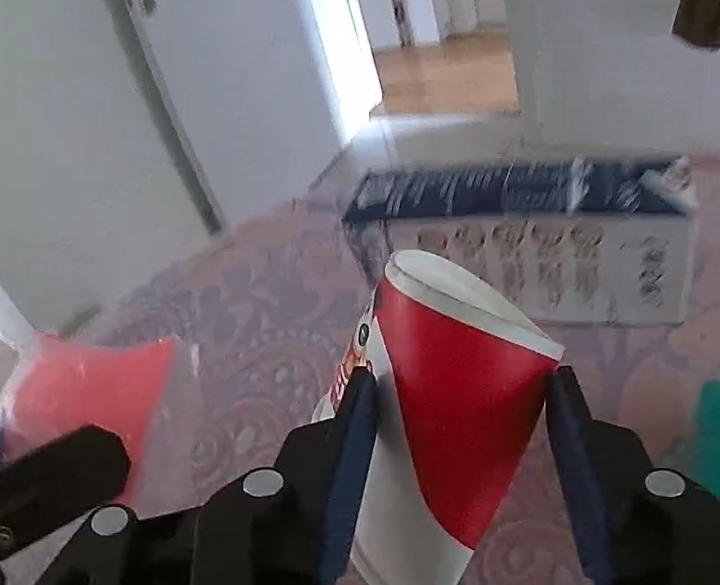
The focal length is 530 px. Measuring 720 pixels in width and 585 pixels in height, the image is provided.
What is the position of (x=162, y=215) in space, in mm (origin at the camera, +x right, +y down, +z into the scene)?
(-592, -215, 1475)

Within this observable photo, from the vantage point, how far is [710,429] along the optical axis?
121 mm

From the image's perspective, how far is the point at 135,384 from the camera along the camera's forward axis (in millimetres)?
123

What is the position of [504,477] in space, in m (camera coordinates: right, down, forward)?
(0.032, 0.043, 0.113)

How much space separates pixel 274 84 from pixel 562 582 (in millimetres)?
1762

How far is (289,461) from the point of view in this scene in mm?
90

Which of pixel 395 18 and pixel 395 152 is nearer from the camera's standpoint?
pixel 395 152

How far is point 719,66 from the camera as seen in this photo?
1128 mm

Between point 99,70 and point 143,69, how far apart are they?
144mm

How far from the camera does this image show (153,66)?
4.063 ft

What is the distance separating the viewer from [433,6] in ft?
9.066

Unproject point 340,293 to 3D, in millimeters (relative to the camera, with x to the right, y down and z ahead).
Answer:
(-10, 0, 257)

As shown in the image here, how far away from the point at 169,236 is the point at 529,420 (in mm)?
1531

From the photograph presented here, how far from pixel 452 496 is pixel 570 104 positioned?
5.444ft

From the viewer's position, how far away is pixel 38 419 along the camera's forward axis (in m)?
0.124

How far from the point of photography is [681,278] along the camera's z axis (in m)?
0.159

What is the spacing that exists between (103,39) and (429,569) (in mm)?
1463

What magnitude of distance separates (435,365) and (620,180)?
0.101m

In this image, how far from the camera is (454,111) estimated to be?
6.875ft

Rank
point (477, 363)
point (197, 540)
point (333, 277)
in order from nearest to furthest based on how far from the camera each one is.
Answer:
point (197, 540) → point (477, 363) → point (333, 277)

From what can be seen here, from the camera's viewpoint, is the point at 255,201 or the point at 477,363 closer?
the point at 477,363

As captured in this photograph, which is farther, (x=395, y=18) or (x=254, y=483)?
(x=395, y=18)

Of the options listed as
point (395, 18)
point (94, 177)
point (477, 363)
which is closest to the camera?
point (477, 363)
